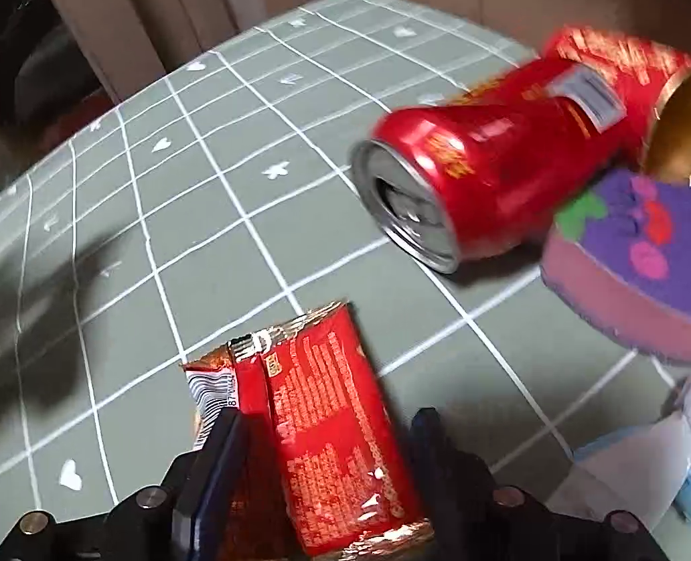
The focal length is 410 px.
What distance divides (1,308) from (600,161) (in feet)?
1.06

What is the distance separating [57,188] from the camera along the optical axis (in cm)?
25.5

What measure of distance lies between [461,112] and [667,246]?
8.2 centimetres

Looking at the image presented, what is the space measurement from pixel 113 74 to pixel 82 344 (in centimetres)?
63.5

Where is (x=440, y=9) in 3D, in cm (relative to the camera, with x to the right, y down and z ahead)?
(8.4, -23.4, 29.2)

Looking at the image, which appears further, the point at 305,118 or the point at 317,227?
the point at 305,118

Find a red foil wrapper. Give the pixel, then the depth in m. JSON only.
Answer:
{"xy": [329, 428], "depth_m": 0.112}

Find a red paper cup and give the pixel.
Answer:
(657,86)

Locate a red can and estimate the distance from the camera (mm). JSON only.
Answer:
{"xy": [476, 173], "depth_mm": 109}

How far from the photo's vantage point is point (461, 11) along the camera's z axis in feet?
0.90

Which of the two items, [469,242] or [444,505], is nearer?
[444,505]

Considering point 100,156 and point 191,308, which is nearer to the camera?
point 191,308

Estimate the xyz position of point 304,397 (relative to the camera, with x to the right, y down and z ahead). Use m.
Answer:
(-0.012, 0.035, 0.121)

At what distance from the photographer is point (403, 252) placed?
16.1 cm

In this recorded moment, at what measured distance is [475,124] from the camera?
0.11 m

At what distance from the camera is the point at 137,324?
165mm

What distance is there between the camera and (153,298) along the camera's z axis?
0.17 metres

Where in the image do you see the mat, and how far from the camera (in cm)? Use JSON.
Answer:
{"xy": [228, 173], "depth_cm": 20.9}

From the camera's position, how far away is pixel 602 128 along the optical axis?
0.11 m

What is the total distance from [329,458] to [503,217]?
0.09 m

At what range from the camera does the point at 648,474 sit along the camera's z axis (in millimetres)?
79
